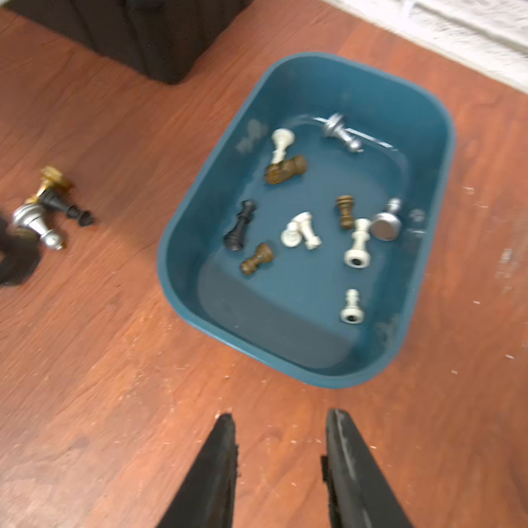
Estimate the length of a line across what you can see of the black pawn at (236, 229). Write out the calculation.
Actual size ≈ 4.4 cm
Opposite edges: (230, 249), (247, 200)
Size in the image = √((247 - 230)² + (249 - 200)²) = 52 px
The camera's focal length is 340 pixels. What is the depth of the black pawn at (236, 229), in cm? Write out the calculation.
Distance from the camera = focal length · actual size / size in the image = 340 · 4.4 / 52 = 28.8 cm
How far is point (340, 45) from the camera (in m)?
0.41
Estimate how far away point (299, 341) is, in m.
0.26
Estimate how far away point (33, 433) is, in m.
0.23
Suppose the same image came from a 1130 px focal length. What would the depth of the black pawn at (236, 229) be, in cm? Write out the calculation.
Distance from the camera = focal length · actual size / size in the image = 1130 · 4.4 / 52 = 95.6 cm
